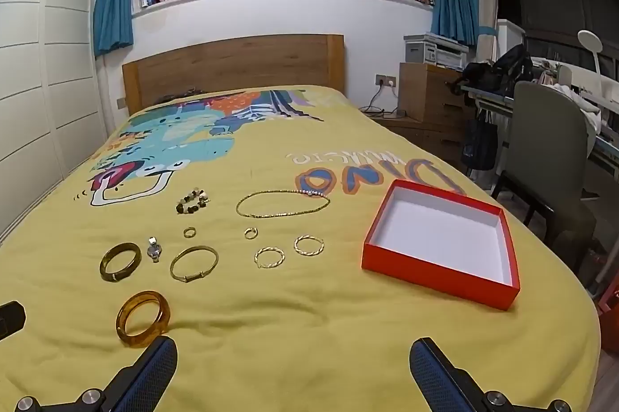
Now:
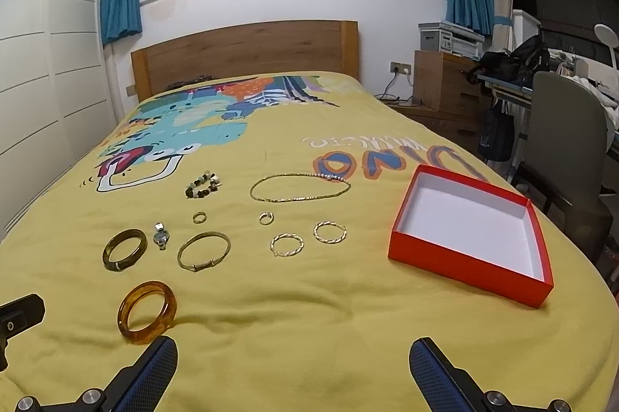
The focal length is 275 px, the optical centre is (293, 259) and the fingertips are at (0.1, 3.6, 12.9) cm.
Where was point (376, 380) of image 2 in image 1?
[349, 375]
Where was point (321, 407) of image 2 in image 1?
[300, 399]
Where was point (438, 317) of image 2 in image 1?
[408, 320]
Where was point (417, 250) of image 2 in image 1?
[388, 260]
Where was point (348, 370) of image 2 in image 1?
[324, 367]
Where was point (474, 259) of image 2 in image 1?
[443, 268]
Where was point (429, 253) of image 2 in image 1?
[400, 263]
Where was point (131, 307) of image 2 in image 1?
[128, 314]
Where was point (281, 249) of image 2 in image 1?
[264, 261]
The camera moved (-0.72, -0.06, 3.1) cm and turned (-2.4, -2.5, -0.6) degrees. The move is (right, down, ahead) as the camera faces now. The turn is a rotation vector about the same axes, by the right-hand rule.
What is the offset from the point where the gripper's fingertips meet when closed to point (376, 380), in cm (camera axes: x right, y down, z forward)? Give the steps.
Match in image 1: (349, 375)
Lens distortion: too large to triangulate
Depth by eye ≈ 18.8 cm
Right of the camera ≈ 6.3 cm
Down from the camera ≈ 9.2 cm
From the fingertips = (right, down, depth) - fingertips = (6.3, 9.2, 18.8) - (0.1, 3.6, 12.9) = (6.2, 5.6, 5.9) cm
Is that point where the fingertips would close? no
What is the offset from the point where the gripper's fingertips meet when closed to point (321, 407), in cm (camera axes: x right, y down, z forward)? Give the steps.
Match in image 1: (300, 399)
Lens distortion: large, but it mostly cancels out here
Without the rotation = (300, 399) rotated by (2.4, 2.5, 0.6) degrees = (310, 385)
Shift in y = 385 - 407 = -22 px
Pixels from centre = 385 - 259 = 126 px
Depth = (focal length · move down - pixels from centre · move ahead) / shift = (275 · (-0.06) - 126 · 3.1) / (-22) = (-16.5 - 390.6) / (-22) = -407.1 / (-22) = 18.5 cm
Right of the camera ≈ 2.1 cm
Down from the camera ≈ 11.2 cm
From the fingertips = (right, down, depth) - fingertips = (2.1, 11.2, 18.5) - (0.1, 3.6, 12.9) = (2.0, 7.6, 5.6) cm
Is that point where the fingertips would close? no
